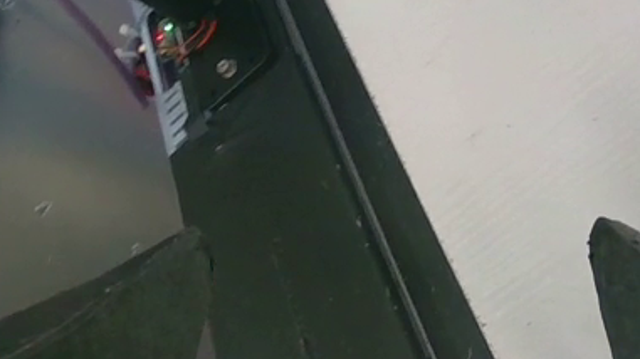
> State whether the black base rail seen at x=320, y=302 appears left or right of the gripper.
Left.
> How far ahead of your fingertips is the black base rail seen at x=320, y=302, counting only the way the gripper faces in millimetres?
92mm.
